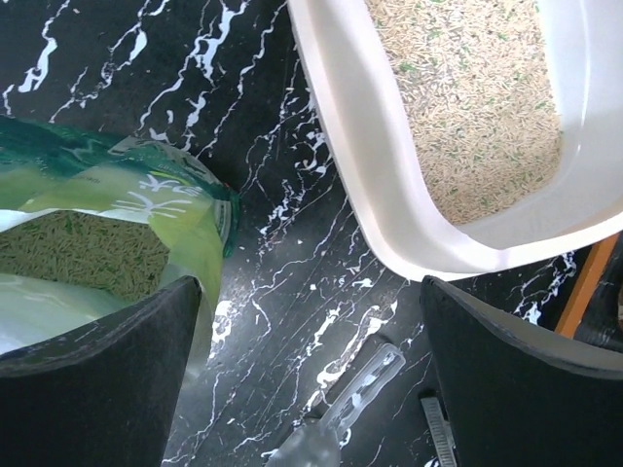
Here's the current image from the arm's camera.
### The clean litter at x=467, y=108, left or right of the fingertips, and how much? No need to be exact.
6 inches to the right

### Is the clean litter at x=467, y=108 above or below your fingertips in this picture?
above

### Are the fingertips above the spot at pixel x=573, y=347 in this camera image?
yes

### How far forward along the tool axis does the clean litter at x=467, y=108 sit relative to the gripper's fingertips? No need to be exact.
10 inches

